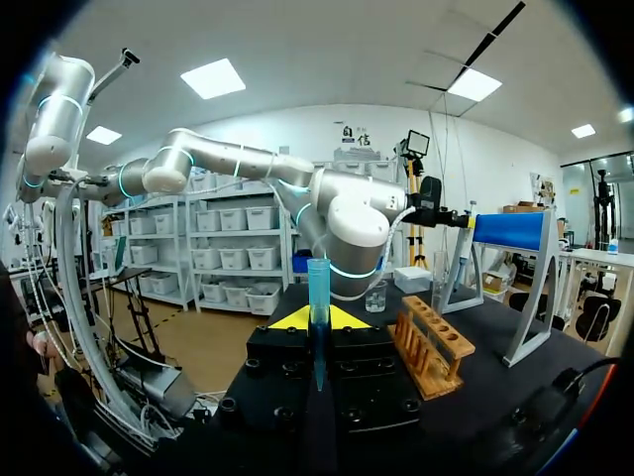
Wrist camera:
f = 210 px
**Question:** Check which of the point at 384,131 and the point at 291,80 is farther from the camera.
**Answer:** the point at 384,131

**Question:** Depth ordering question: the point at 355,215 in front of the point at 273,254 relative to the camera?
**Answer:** yes

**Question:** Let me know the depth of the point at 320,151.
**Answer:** 2.5 metres

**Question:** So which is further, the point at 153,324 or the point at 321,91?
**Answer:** the point at 321,91

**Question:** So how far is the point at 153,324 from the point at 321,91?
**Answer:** 3.4 metres

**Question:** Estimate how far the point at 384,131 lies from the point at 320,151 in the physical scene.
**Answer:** 0.9 metres

